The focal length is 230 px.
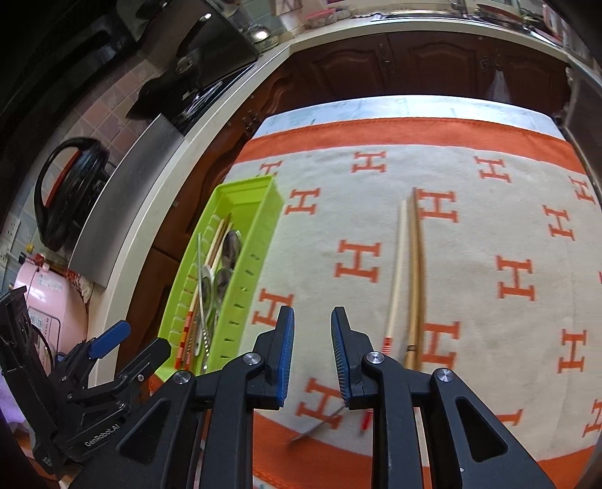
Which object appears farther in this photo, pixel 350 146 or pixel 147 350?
pixel 350 146

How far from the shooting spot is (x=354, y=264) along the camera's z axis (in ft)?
0.798

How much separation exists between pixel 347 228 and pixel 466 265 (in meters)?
0.141

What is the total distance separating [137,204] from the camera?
1.110ft

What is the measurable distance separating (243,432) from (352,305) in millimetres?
188

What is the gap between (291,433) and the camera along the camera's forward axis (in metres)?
0.187

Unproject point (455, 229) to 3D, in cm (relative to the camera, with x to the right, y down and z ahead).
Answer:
(15.4, -3.0, 21.2)

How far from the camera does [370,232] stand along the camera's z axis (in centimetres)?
25.2

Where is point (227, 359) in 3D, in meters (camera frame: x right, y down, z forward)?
(-0.095, 0.115, 0.231)

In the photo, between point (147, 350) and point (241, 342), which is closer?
point (147, 350)

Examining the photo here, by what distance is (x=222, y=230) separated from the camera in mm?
343

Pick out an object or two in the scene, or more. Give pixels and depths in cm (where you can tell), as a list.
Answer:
- pink appliance (49, 301)
- thin metal utensil (320, 424): 18.2 cm

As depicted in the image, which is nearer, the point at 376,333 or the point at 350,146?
the point at 376,333

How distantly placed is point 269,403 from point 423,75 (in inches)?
37.24

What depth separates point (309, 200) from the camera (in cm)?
30.7

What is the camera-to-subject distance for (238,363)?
7.5 centimetres

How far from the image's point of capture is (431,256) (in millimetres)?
212

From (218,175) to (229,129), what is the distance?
0.120 meters
